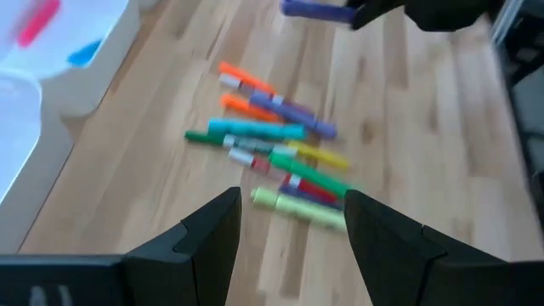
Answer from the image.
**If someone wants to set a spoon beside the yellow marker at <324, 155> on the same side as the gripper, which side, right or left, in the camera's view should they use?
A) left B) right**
A

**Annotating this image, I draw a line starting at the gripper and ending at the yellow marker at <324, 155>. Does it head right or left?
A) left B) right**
B

